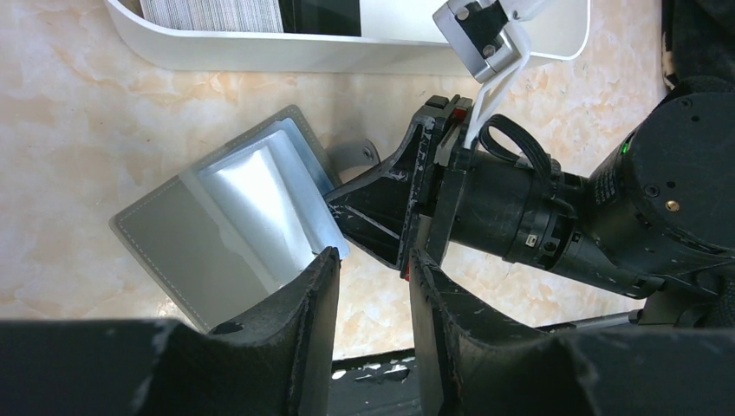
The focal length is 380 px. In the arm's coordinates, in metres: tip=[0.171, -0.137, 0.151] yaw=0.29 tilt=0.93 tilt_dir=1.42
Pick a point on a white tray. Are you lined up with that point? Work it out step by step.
White tray: pixel (401, 47)
Spot straight below the gripper: (277, 224)
Gap right in the picture ~ 0.059 m
Gap up in the picture ~ 0.115 m
Picture right, in the arm's axes = (cos(yaw), sin(yaw)) = (cos(0.29), sin(0.29)) = (0.958, 0.286)
Picture up, in the arm's axes = (-sin(yaw), cos(yaw)) = (-0.286, 0.958)
Move = gap right * picture right + gap up * picture up = 0.059 * (0.958, 0.286) + 0.115 * (-0.286, 0.958) = (0.024, 0.127) m
New position = tip + move = (0.171, -0.137) + (0.024, 0.127) = (0.195, -0.010) m
Distance to move = sqrt(0.024**2 + 0.127**2) = 0.129 m
Lined up (within 0.02 m)? 0.129 >= 0.02, so no
